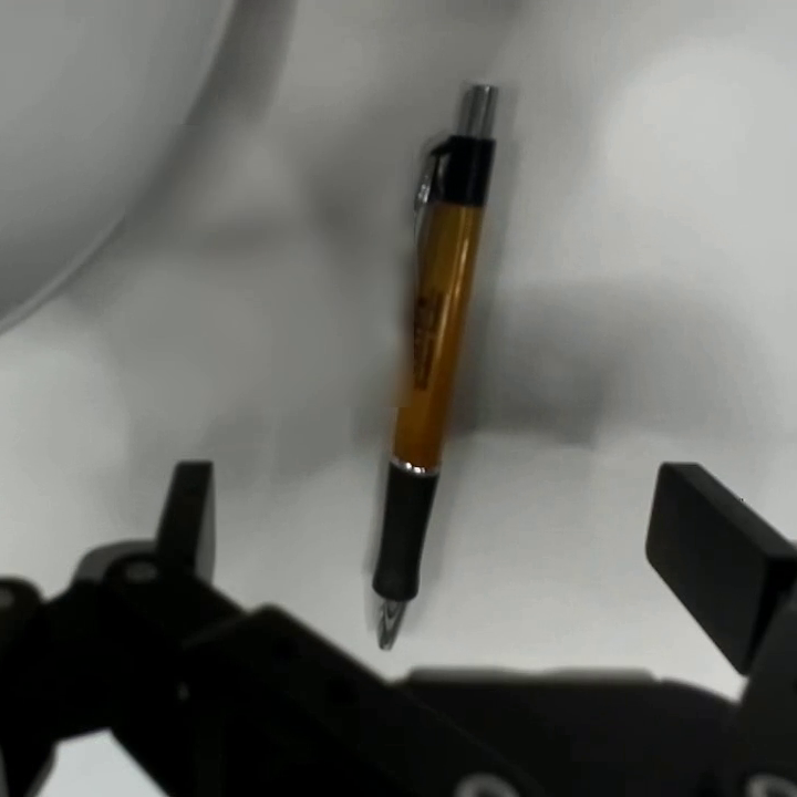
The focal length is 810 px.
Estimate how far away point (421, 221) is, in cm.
18.2
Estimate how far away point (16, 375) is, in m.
0.202
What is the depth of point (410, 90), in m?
0.179
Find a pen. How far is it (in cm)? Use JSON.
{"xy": [444, 322], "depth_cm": 18.4}
